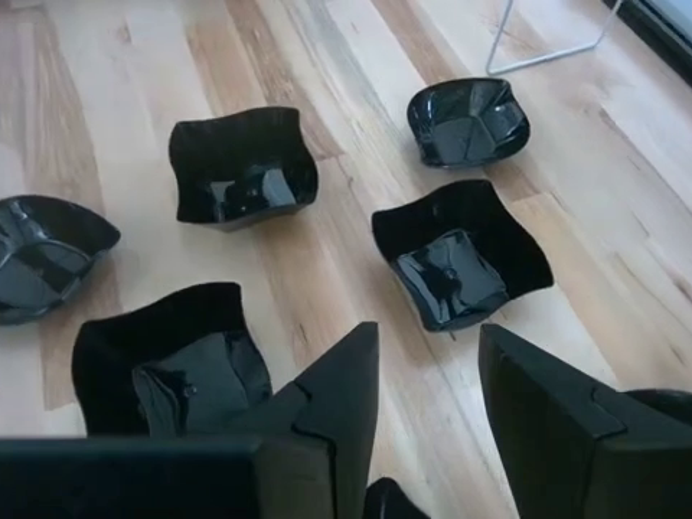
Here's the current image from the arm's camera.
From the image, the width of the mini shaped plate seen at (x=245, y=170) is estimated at 8.4 centimetres.
